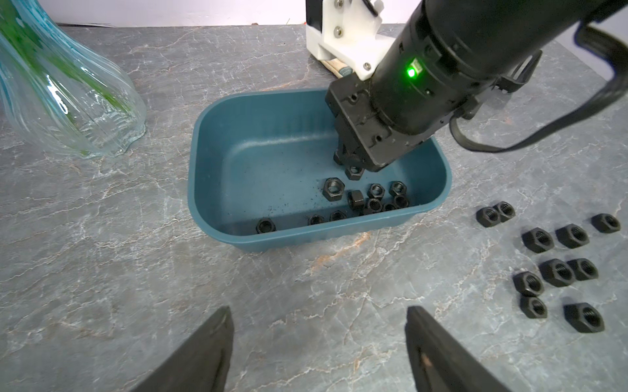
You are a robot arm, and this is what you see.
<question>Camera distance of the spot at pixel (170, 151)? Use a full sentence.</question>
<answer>From where the picture was taken, the spot at pixel (170, 151) is about 11.1 in away.</answer>
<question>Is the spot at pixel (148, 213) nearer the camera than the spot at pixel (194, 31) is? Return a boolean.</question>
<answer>true</answer>
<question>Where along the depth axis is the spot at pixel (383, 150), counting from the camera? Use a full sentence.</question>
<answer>The spot at pixel (383, 150) appears at a camera distance of 5.8 in.</answer>
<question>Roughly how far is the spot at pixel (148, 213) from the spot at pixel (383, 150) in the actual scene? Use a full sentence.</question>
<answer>The direct distance between the spot at pixel (148, 213) and the spot at pixel (383, 150) works out to 9.9 in.</answer>
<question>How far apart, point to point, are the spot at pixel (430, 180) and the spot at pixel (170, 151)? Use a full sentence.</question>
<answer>In the real scene, the spot at pixel (430, 180) and the spot at pixel (170, 151) are separated by 12.4 in, point to point.</answer>
